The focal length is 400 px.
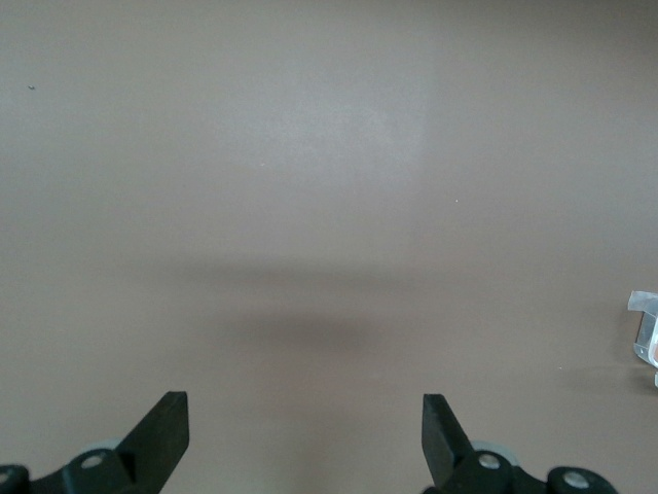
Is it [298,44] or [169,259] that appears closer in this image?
[298,44]

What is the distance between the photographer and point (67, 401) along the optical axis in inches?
23.14

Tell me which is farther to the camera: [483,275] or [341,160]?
[483,275]

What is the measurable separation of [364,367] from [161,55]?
1.686 ft

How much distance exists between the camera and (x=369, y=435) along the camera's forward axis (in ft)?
2.019

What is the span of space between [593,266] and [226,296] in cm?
54.0

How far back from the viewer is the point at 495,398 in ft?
2.016

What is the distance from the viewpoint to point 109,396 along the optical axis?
0.589 m

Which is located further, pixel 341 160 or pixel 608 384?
pixel 608 384

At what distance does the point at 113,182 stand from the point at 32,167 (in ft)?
0.354

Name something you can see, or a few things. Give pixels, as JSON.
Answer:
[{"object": "box", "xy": [646, 334]}]

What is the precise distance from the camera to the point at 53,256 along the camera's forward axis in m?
0.552

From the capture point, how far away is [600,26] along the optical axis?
52.8 centimetres

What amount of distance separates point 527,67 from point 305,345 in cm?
49.4

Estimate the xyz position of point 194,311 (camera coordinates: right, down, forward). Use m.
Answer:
(-0.198, 0.086, 0.573)

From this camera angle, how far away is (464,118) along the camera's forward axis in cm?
54.2

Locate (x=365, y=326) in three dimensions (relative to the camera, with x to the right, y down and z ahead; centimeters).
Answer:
(4.9, 11.1, 58.6)

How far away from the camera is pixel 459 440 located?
11.5 cm
